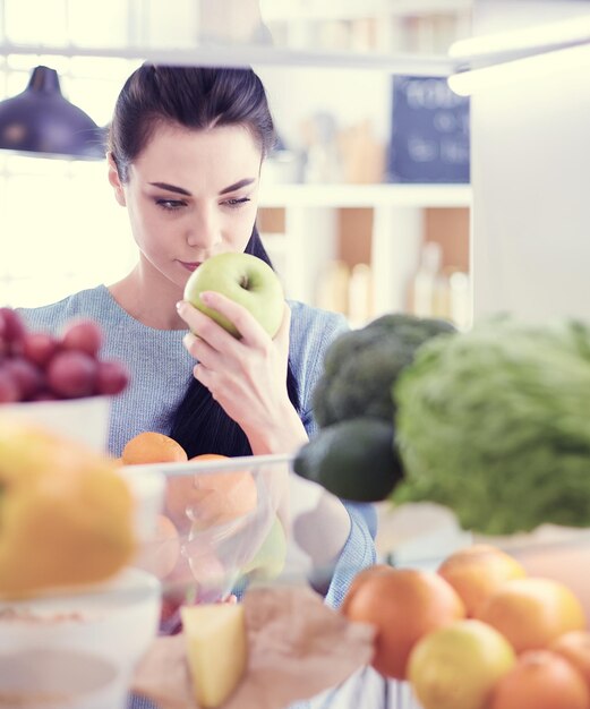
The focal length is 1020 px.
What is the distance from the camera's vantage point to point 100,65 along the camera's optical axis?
3.73m

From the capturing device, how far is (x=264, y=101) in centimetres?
152

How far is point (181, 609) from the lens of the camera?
60 cm

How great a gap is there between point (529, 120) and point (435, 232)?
141 inches

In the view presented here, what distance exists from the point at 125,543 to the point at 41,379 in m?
0.13

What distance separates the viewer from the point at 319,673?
2.00 ft

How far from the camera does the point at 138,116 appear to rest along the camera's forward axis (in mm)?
1450

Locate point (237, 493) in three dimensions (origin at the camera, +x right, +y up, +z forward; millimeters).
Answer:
(-39, -94, 687)

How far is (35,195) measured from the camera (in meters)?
3.80

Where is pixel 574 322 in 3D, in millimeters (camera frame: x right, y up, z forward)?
(170, 20, 618)

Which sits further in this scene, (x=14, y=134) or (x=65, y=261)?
(x=65, y=261)

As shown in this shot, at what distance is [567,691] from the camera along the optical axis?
1.81ft

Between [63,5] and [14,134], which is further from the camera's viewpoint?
[63,5]

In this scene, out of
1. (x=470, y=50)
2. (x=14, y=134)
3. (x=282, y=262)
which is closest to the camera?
(x=470, y=50)

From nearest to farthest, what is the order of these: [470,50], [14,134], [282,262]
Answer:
[470,50] → [14,134] → [282,262]

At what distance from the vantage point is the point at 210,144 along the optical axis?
138 centimetres

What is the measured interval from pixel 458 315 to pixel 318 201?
751 mm

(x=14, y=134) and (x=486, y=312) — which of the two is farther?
(x=14, y=134)

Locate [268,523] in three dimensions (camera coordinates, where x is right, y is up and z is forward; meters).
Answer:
(-0.02, -0.11, 0.68)

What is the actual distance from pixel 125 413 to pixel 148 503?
3.13 ft

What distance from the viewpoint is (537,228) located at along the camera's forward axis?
0.86 meters

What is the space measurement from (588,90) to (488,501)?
40cm

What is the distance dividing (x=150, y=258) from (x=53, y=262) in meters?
2.45
